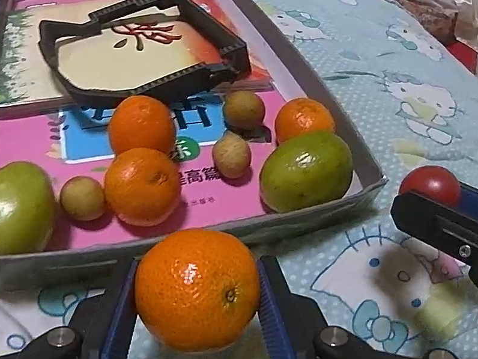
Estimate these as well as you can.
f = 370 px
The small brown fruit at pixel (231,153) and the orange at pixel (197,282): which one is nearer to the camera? The orange is nearer.
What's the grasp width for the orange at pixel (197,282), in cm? I'd say 3.7 centimeters.
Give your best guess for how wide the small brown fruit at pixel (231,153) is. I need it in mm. Roughly 24 millimeters.
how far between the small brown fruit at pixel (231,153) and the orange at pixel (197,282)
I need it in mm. About 117 millimeters apart.
